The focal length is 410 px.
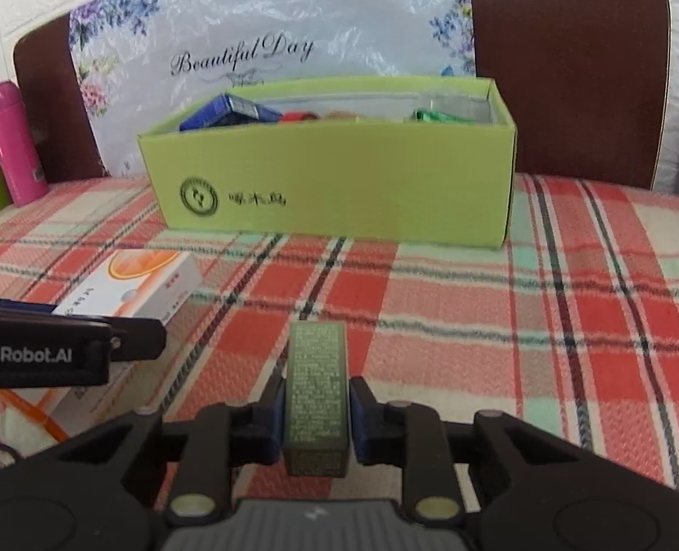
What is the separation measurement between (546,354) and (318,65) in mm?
332

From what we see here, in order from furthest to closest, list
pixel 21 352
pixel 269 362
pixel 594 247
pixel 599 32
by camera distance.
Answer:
1. pixel 599 32
2. pixel 594 247
3. pixel 269 362
4. pixel 21 352

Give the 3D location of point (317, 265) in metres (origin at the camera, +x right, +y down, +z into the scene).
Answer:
(-0.015, -0.007, 0.278)

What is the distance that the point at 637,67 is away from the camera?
0.29 metres

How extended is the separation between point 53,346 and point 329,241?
0.21m

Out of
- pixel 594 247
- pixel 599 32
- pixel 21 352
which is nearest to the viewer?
pixel 21 352

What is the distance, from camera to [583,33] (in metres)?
0.29

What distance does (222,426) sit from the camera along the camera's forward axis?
0.08 metres

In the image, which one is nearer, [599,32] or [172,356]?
[172,356]

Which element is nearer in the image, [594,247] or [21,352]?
[21,352]

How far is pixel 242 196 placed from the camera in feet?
0.99

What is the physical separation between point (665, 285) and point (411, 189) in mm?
195

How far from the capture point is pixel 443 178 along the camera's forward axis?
25.1 centimetres

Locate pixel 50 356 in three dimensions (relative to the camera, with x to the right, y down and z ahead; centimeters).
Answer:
(-9.0, 2.5, 10.6)

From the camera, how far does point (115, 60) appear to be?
1.338ft

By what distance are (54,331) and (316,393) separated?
8.6cm

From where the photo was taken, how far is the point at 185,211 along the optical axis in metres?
0.32

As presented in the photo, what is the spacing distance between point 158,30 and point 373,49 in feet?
0.80

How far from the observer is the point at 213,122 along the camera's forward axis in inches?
12.73

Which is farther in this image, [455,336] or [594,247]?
[594,247]

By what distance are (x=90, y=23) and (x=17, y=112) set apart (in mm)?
185

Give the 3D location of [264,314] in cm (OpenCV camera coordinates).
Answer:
(-4.4, 2.3, 24.2)

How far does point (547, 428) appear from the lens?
0.16 meters
